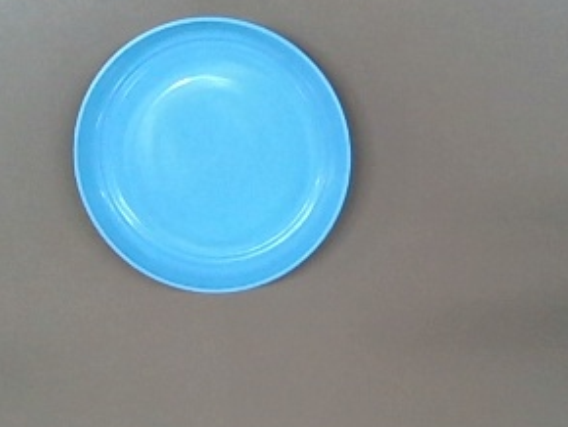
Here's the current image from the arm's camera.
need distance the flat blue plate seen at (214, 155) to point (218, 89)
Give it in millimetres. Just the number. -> 49
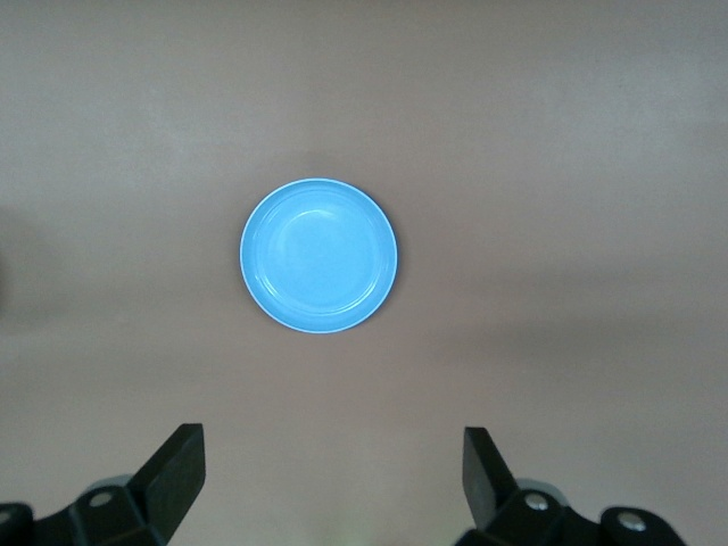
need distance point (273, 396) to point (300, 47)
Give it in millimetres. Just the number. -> 460
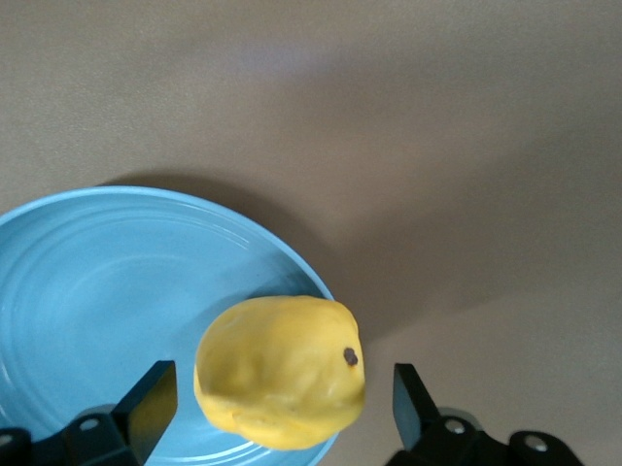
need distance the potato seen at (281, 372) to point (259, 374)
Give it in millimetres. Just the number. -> 8
